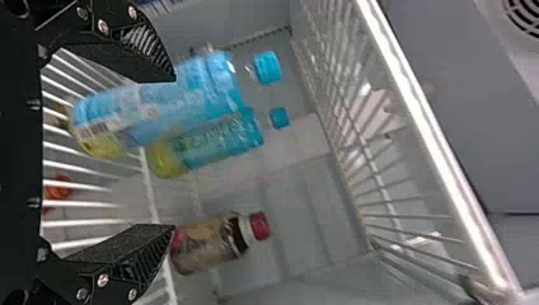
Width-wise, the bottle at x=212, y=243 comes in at 5.8 centimeters.
